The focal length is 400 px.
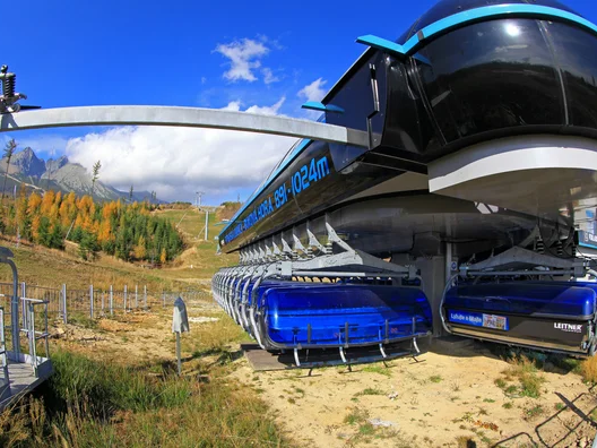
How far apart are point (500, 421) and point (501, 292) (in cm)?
262

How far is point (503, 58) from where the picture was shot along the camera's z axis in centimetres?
372

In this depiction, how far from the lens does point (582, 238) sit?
10548 mm

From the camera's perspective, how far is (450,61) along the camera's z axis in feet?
13.0

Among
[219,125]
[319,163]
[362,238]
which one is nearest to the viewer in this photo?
[219,125]

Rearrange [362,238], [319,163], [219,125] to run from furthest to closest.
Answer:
[362,238]
[319,163]
[219,125]

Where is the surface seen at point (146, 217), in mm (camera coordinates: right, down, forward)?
(-29856, -1221, 80627)

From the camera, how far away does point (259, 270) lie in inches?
348

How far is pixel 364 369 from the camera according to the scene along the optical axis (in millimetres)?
7593

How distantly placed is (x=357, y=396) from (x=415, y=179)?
3492 millimetres

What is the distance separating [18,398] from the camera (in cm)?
445

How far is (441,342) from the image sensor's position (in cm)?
928

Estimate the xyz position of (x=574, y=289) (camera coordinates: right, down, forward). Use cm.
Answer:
(443, 104, 630)

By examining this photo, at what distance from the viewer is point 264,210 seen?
11.1 m

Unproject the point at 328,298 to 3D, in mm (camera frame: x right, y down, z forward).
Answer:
(558, 1369, 7437)

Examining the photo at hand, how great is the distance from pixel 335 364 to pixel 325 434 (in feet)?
8.03

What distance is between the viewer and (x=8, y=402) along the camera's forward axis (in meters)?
4.29

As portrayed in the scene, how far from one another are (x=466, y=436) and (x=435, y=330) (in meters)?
5.15

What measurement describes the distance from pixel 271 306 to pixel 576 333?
4.75m

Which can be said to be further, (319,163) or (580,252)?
(580,252)

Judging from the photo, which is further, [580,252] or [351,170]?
[580,252]

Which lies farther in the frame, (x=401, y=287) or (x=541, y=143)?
(x=401, y=287)

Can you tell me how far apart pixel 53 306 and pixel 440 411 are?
1622 centimetres
